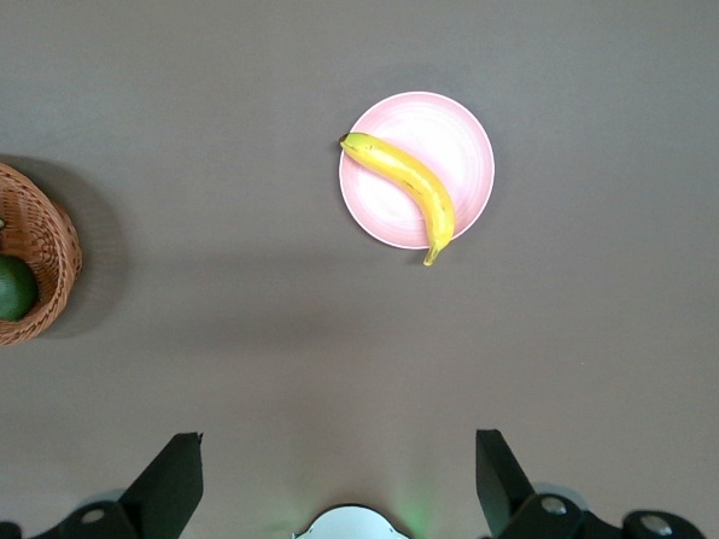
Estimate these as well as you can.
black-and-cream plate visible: no
pink plate visible: yes
